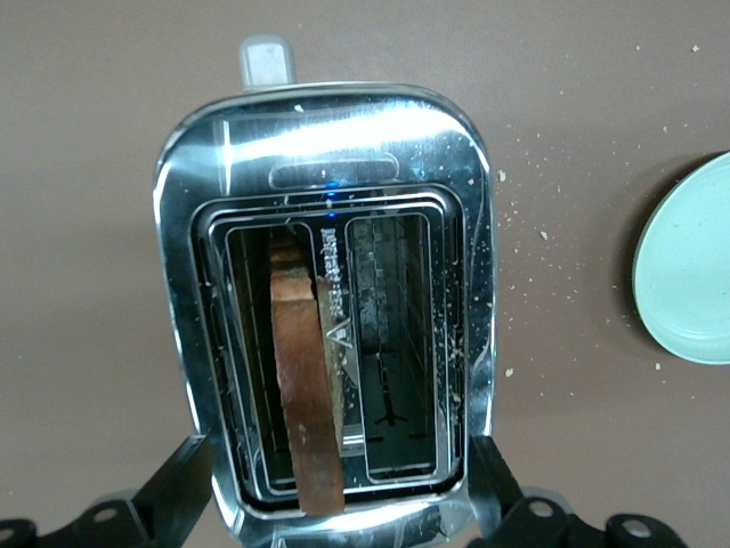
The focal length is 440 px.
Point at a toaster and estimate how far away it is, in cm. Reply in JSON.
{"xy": [368, 176], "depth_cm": 18.5}
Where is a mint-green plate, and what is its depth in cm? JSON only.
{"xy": [682, 256], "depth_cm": 39.8}
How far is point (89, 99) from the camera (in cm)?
33.7
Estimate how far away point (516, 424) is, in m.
0.442
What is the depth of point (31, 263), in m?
0.367
